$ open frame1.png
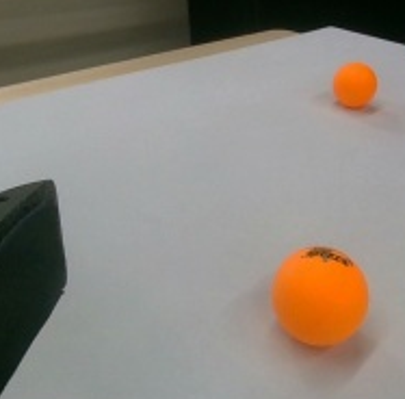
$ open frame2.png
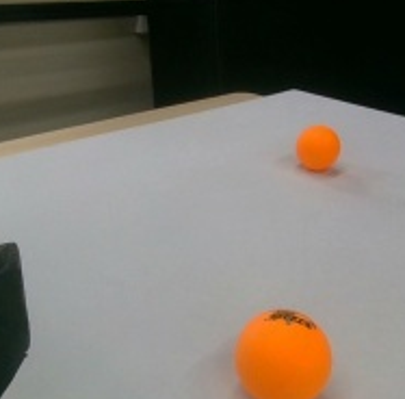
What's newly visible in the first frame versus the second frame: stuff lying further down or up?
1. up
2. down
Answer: 2
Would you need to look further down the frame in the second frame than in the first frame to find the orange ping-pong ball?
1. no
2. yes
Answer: 2
